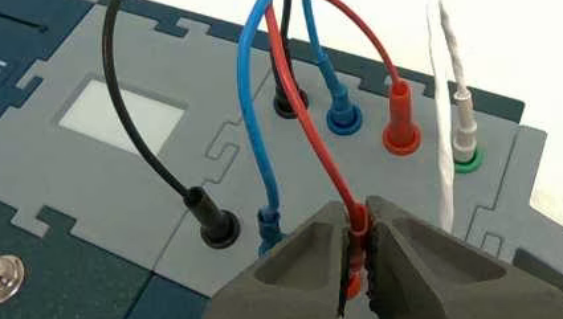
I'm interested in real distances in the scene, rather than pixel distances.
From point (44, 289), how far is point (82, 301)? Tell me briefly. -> About 1.6 cm apart.
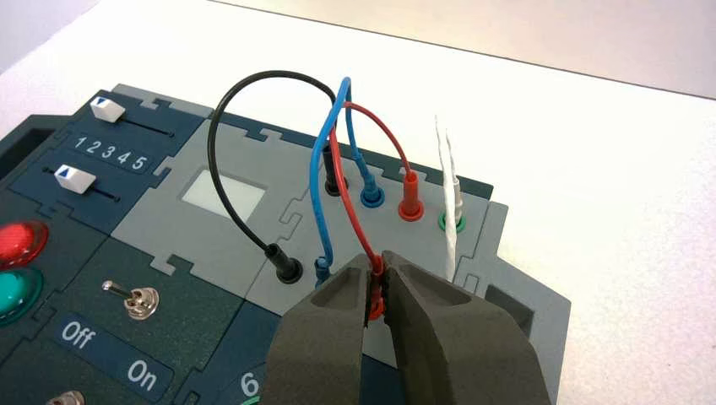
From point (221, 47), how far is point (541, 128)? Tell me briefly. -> About 35.1 cm apart.
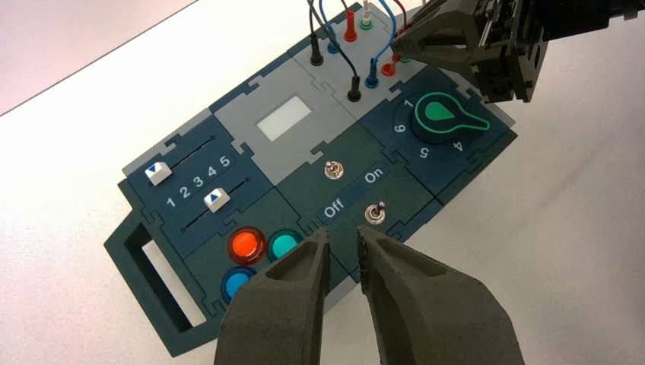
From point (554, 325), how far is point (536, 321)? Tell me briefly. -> About 1.6 cm apart.
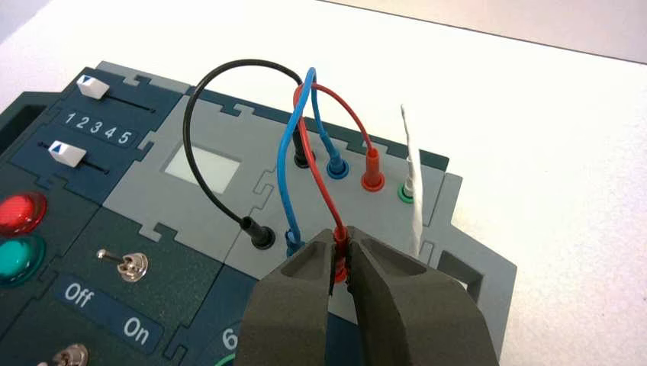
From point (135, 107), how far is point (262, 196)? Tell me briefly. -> About 14.0 cm apart.
